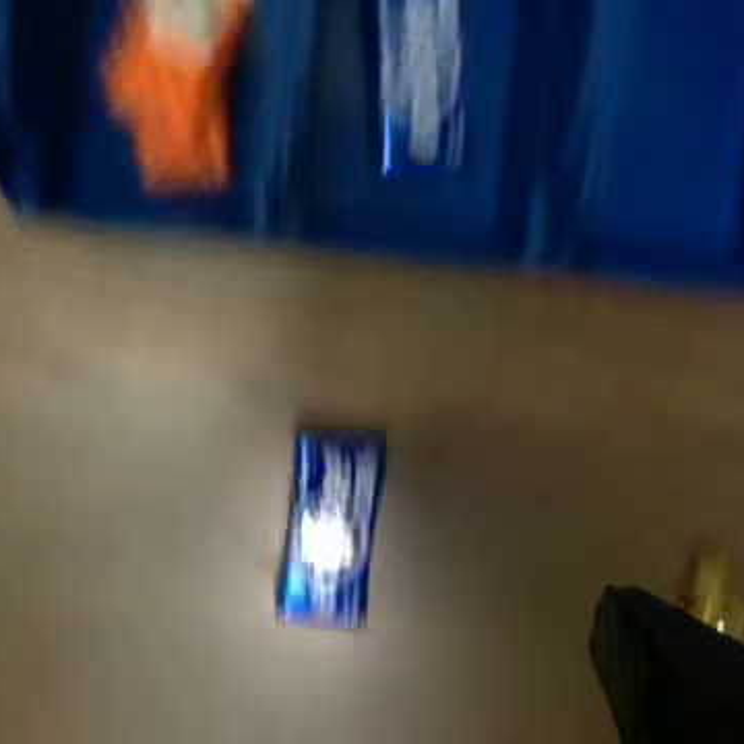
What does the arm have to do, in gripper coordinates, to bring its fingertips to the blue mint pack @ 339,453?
1.9 centimeters to the right, then 8.2 centimeters down, then 15.3 centimeters forward.
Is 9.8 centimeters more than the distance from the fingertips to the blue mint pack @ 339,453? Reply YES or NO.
NO.
